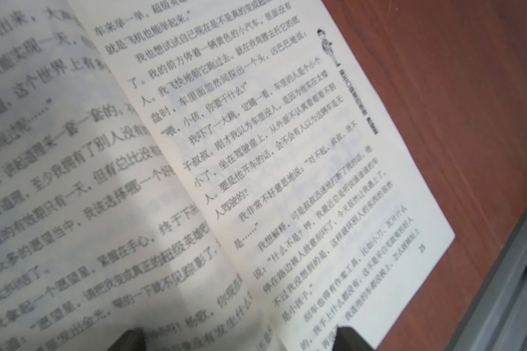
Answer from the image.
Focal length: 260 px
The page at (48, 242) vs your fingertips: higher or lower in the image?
In the image, the page at (48, 242) appears higher than the fingertips.
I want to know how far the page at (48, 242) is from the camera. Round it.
9 cm, roughly.
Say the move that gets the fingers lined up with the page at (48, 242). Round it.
Needs 7 cm to the left and 3 cm up to point at the page at (48, 242).
